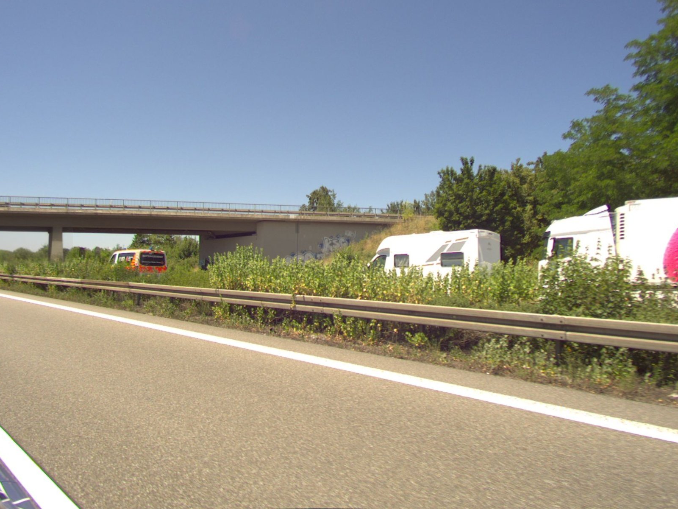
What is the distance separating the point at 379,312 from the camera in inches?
278

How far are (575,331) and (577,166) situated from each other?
27750mm

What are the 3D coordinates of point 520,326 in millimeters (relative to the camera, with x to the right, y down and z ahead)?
(2393, 929, 5710)

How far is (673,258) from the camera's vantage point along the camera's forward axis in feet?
47.6

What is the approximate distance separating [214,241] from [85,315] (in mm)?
37882

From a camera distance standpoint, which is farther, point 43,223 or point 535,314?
point 43,223

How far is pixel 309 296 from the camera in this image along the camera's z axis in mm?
8374

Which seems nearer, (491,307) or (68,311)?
(491,307)

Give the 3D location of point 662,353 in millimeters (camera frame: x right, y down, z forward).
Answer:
(3805, 1129, 5134)

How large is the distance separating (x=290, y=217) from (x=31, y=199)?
24.2 m

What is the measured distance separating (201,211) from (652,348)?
41.4m

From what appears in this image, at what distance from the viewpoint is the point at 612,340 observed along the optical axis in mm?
5046

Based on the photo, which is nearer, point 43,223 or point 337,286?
point 337,286

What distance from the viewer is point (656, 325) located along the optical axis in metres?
4.76

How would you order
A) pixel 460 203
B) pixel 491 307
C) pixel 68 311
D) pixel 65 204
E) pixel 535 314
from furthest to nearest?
pixel 65 204 > pixel 460 203 > pixel 68 311 > pixel 491 307 > pixel 535 314

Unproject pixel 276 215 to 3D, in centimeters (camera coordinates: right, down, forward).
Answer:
(-630, -381, 4213)

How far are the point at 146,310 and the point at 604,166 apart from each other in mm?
27617

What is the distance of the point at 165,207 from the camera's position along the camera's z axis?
40451 millimetres

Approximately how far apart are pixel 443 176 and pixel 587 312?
34.8 m

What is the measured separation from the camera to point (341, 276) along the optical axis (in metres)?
7.85

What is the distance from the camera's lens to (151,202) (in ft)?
132

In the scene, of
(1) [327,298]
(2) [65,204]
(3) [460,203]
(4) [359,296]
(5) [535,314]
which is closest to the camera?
(5) [535,314]

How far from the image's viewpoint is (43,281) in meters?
18.3
